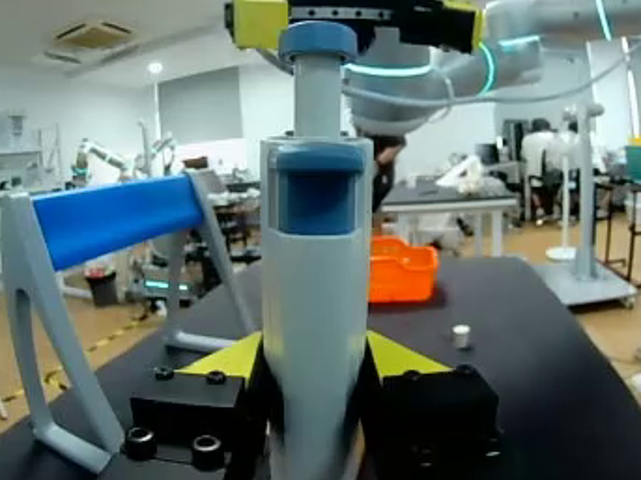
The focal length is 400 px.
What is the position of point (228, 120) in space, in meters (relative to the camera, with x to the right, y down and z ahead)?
(-1.408, -1.815, 5.784)

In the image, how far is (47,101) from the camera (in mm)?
4051

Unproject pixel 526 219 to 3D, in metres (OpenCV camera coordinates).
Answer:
(2.620, -0.195, 4.595)

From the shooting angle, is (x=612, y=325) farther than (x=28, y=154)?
No

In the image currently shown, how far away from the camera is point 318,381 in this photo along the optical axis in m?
0.097

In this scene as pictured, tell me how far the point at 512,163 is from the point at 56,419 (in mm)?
5159

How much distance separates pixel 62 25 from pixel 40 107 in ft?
5.120

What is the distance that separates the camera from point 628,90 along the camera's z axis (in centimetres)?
439.6

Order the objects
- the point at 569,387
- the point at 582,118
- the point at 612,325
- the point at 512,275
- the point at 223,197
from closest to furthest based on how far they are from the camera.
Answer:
the point at 569,387, the point at 512,275, the point at 612,325, the point at 582,118, the point at 223,197

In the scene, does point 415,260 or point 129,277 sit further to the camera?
point 129,277

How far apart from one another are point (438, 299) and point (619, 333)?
1.750 m

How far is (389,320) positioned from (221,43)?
4732 mm

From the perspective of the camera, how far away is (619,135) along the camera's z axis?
15.101 ft

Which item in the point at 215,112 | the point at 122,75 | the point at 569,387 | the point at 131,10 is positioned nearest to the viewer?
the point at 569,387

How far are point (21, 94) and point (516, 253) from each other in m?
5.853

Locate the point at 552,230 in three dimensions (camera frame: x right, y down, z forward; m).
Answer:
(2.645, -0.031, 4.002)

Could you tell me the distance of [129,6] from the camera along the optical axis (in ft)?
9.547

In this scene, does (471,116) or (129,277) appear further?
(471,116)

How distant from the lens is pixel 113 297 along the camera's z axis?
2.857 meters

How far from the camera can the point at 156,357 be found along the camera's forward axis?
55.1 cm

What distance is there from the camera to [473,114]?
5.007 meters

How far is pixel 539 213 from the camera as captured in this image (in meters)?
4.431

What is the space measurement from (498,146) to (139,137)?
18.006 ft
